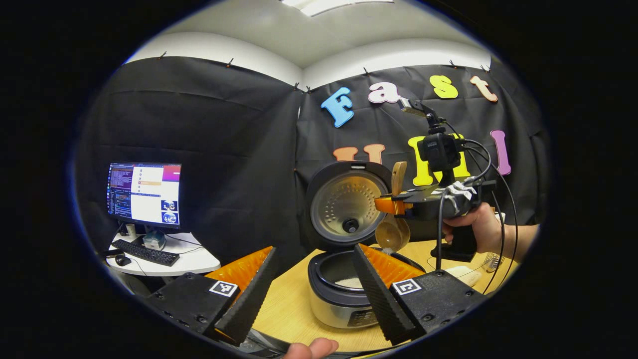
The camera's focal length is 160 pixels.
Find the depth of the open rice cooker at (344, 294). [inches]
7.0 in
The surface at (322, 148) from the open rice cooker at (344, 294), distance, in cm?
92.5 cm
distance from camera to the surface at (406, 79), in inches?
27.1 in
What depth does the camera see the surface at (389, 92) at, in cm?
76.9 cm
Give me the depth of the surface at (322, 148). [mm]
997 mm
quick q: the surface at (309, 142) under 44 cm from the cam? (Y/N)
N
